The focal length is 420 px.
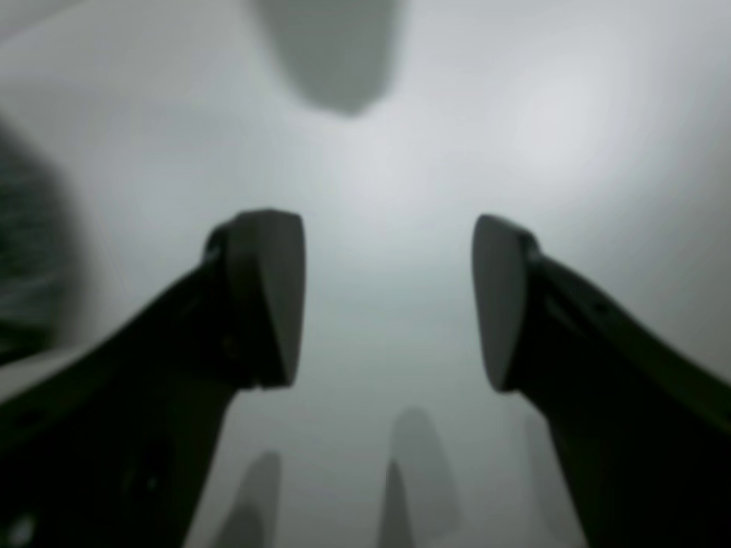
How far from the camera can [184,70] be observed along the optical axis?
0.233m

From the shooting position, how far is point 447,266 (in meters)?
0.209

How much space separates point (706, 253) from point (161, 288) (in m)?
0.290

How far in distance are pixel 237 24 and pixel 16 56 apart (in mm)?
114

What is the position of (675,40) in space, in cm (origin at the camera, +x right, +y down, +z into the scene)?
(22.4, -16.9, 28.8)

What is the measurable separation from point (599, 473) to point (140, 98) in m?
0.254

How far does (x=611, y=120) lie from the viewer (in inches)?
10.03

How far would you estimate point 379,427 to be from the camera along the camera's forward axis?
181 mm

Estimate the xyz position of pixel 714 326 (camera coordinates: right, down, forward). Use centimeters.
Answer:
(18.8, 2.8, 21.3)

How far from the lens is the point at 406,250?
0.689 feet

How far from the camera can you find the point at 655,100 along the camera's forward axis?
0.265 metres

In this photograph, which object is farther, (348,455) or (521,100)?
(521,100)

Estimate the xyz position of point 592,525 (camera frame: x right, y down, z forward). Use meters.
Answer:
(0.038, 0.043, 0.068)

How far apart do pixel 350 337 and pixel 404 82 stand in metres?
0.156

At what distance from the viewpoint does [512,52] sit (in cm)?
26.5

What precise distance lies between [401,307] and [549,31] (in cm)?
22.3

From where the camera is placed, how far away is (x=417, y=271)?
0.207 metres

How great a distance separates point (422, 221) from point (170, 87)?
152mm

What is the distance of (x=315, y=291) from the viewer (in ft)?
0.652
